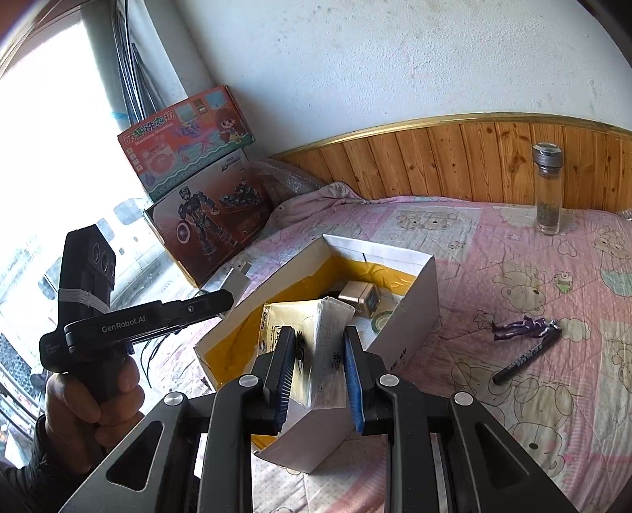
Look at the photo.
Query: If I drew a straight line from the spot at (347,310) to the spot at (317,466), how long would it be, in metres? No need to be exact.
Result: About 0.26 metres
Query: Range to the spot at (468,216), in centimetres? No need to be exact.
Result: About 52 centimetres
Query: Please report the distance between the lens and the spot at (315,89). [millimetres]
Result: About 634 millimetres
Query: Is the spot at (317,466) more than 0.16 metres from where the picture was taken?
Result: Yes
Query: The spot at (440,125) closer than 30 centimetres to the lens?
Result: No
